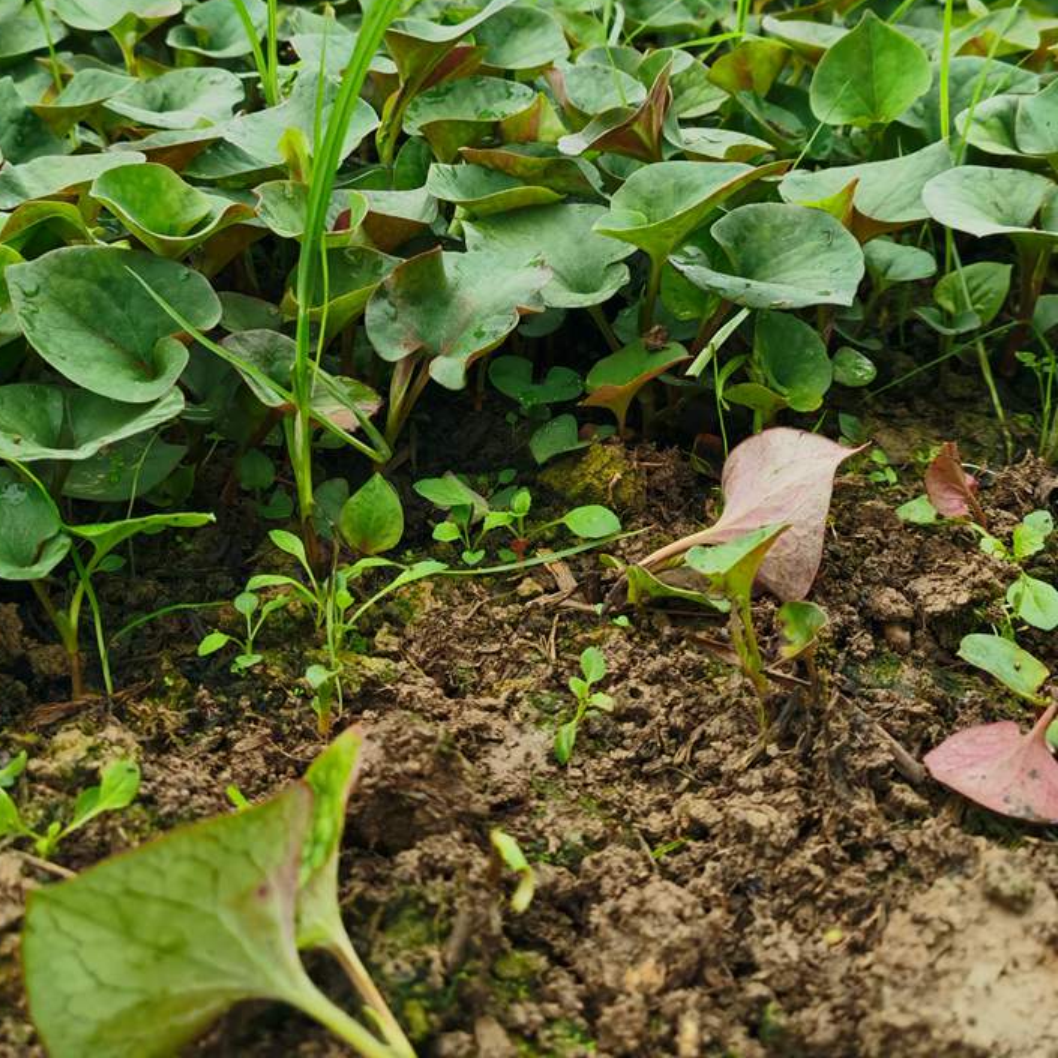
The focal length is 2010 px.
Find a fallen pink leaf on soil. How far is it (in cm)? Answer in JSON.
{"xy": [775, 500], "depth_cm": 52.1}
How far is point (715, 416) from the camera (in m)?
0.592
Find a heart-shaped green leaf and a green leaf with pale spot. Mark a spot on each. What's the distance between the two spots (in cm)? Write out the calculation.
Heart-shaped green leaf: at (59, 420), depth ≈ 51.5 cm
Green leaf with pale spot: at (110, 317), depth ≈ 52.7 cm
Gap across the image ≈ 2.9 cm
Depth gap = 52.7 - 51.5 = 1.2 cm
Total distance = √(gap across the image² + depth gap²) = √(2.9² + 1.2²) = 3.1 cm
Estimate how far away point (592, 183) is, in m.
0.607
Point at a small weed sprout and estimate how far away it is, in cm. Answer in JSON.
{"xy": [56, 832], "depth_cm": 46.0}
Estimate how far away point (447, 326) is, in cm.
54.8
